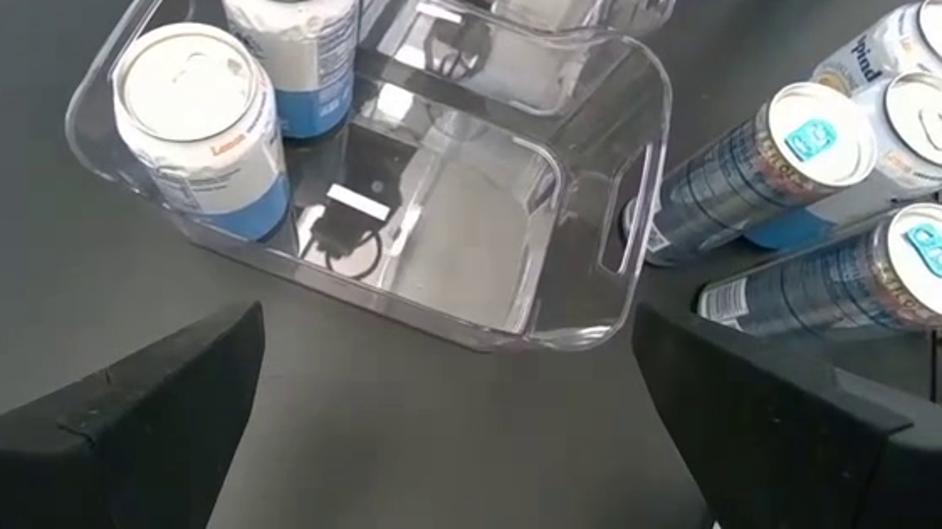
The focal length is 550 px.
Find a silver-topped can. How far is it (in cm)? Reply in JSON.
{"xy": [798, 153], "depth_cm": 23.6}
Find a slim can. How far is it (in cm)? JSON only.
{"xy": [858, 288], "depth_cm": 23.6}
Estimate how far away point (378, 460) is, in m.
0.297
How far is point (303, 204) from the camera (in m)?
0.336
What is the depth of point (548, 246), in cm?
34.9
